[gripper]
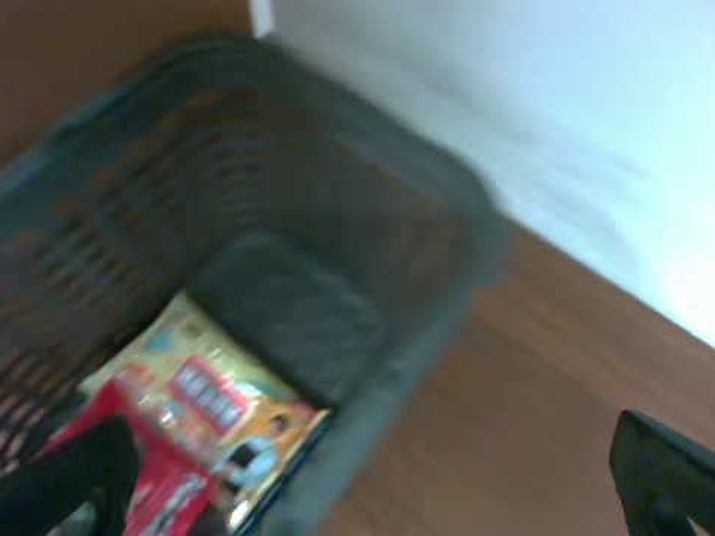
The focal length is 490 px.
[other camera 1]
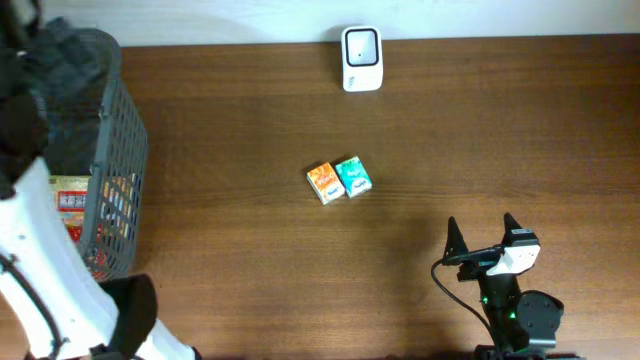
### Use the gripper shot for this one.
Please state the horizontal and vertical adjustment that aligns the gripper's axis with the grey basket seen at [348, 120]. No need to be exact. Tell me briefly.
About 1 inch to the left and 0 inches up.

